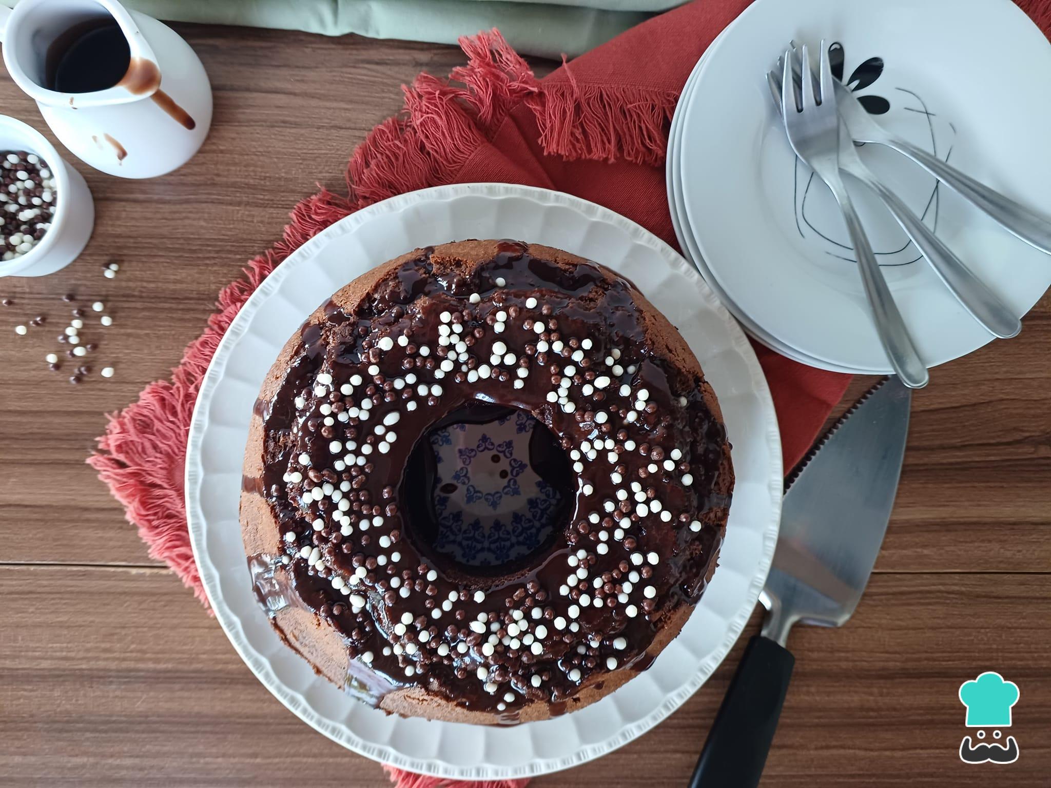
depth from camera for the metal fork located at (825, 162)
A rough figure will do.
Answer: 0.41 meters
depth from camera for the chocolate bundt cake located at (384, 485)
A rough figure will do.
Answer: 0.37 meters
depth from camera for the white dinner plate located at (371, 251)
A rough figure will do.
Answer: 0.42 meters
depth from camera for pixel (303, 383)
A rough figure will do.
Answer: 0.37 meters
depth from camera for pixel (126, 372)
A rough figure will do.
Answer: 0.45 meters
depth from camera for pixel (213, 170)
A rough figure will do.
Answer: 0.45 meters
